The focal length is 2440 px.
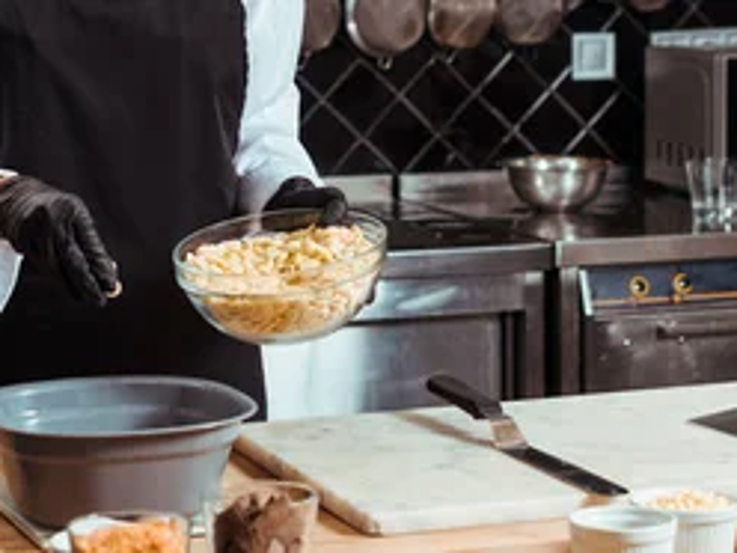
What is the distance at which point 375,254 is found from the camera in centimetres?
239

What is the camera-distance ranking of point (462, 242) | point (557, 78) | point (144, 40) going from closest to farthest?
point (144, 40)
point (462, 242)
point (557, 78)

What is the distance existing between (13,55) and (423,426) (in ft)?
2.11

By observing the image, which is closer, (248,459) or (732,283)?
(248,459)

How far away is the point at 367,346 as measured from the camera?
4.14 meters

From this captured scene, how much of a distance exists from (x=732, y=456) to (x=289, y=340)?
462mm

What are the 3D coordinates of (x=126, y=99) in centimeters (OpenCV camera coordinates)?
(-28, -21, 284)

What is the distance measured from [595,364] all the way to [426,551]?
6.96 ft

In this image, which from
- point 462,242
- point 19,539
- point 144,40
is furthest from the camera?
point 462,242

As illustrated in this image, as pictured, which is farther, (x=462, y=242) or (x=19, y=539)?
(x=462, y=242)

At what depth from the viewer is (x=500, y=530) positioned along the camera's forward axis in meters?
2.21

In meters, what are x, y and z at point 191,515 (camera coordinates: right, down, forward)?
(-0.16, 0.21, 2.16)

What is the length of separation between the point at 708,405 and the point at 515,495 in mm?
515

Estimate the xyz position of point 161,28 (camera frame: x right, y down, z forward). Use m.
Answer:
(-0.24, -0.29, 2.85)

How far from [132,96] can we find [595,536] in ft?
3.41

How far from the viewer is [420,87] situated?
4822mm

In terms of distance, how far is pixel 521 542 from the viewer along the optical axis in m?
2.17

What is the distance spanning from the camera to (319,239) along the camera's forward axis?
241 centimetres

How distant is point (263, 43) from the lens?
2952 millimetres

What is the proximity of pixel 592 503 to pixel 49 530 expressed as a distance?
1.66ft

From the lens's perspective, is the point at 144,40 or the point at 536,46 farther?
the point at 536,46

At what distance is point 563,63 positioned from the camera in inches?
194

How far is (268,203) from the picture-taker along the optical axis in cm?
289
